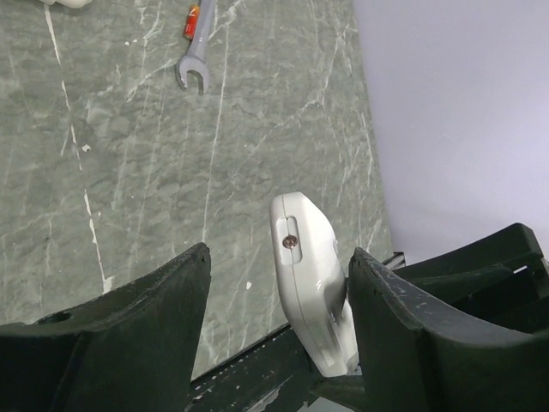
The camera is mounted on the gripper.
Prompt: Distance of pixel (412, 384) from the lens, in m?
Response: 0.069

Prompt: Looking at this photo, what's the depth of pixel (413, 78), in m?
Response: 0.745

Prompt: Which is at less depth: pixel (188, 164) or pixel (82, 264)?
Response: pixel (82, 264)

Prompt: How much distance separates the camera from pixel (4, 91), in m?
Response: 0.306

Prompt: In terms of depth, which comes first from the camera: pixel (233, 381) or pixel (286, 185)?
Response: pixel (233, 381)

